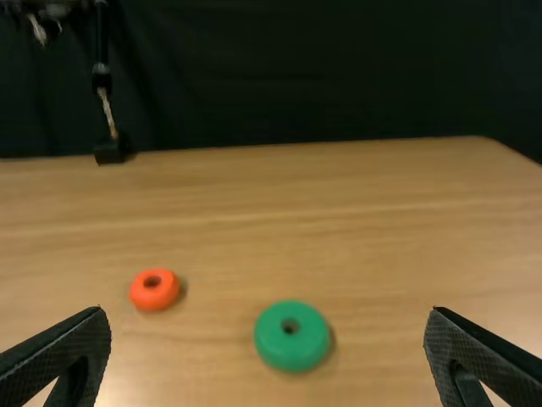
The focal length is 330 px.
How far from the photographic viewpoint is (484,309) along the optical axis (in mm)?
286

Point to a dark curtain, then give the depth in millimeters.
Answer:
(339, 76), 658 millimeters

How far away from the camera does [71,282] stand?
0.328 meters

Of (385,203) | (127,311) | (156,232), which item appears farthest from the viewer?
(385,203)

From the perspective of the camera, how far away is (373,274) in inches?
12.89

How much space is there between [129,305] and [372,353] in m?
0.214

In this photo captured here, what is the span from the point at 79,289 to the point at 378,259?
304 mm

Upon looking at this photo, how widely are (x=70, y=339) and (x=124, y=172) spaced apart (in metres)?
0.509

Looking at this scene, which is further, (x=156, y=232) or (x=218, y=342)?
(x=156, y=232)

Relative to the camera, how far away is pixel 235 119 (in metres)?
0.703

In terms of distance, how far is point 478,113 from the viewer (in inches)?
27.20

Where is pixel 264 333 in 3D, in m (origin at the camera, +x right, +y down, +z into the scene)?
(-0.001, 0.097, 0.248)

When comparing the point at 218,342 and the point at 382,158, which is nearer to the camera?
the point at 218,342

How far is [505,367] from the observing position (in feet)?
0.207

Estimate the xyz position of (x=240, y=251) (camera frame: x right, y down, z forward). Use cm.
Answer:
(-2.8, 5.1, 36.3)

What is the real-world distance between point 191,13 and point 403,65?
0.421 metres

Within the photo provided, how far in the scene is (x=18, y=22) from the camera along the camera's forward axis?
0.428m

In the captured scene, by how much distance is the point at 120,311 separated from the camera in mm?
295
